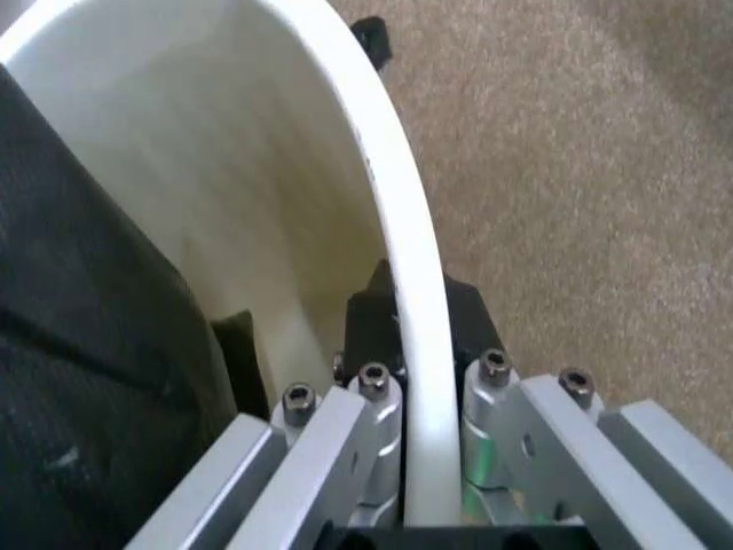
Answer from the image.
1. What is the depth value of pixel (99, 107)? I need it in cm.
It's 17.7 centimeters away.
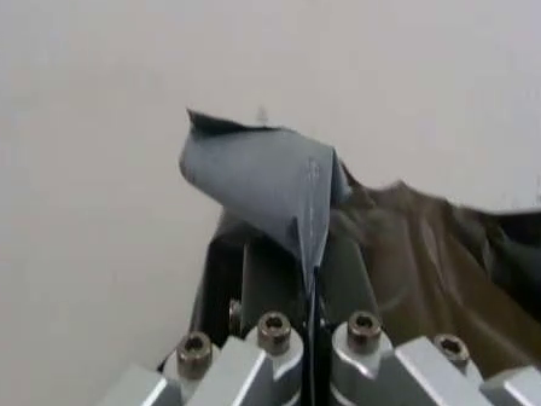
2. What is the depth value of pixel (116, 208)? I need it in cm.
It's 39.8 centimeters away.
